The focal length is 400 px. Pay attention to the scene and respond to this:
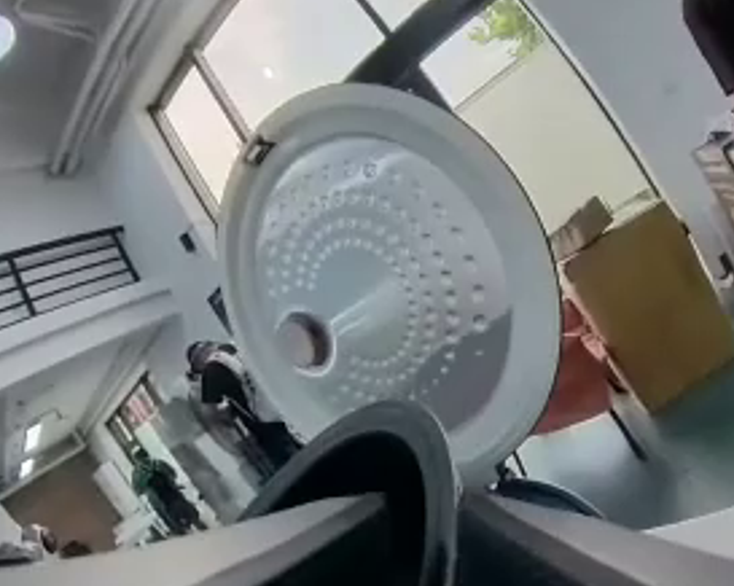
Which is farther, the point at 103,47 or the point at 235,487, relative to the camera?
the point at 235,487

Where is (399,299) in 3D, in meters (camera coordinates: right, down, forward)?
(0.020, 0.004, 0.251)

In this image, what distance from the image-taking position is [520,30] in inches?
95.37

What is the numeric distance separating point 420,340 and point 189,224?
4279 millimetres

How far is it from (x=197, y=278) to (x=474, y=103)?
317.7 cm

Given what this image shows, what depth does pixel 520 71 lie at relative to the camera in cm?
250.3

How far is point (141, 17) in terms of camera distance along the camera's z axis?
10.807 ft

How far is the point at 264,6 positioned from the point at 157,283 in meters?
3.084

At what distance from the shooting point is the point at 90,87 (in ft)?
12.090

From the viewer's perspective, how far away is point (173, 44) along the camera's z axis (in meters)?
3.734

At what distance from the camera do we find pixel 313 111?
0.764ft

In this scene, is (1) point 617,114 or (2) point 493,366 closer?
(2) point 493,366

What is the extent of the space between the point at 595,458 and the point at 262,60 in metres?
4.062

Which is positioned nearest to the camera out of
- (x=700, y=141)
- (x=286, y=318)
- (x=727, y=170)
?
(x=286, y=318)

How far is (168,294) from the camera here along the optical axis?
4.513 m

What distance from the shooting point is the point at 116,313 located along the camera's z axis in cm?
400.6

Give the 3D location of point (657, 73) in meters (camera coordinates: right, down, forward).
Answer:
(1.679, -1.326, 1.865)

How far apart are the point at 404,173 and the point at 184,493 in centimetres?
585.6

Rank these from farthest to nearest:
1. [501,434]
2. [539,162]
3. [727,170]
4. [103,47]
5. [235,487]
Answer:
1. [235,487]
2. [103,47]
3. [539,162]
4. [727,170]
5. [501,434]

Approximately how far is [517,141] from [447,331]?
283.4 centimetres

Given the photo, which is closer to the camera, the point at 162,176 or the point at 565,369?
the point at 565,369

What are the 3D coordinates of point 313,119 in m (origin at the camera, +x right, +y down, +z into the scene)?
(-0.034, -0.105, 0.237)

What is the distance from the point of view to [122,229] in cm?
466.6
